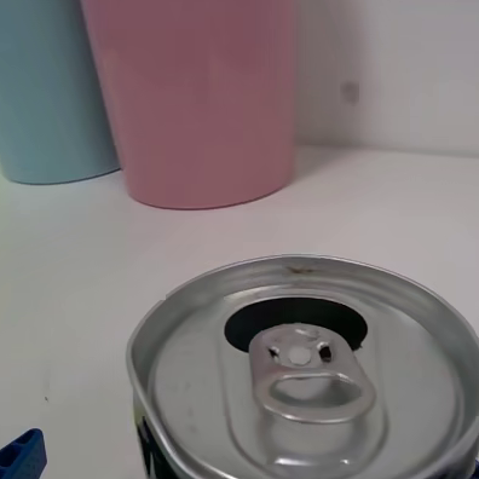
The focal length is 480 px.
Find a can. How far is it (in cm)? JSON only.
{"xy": [307, 471], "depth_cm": 5.8}
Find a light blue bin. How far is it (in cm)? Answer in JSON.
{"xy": [11, 3], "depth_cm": 35.0}
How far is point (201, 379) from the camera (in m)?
0.07
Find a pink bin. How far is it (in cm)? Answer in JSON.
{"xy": [194, 48], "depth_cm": 29.9}
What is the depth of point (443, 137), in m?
0.41
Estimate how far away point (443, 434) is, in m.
0.06
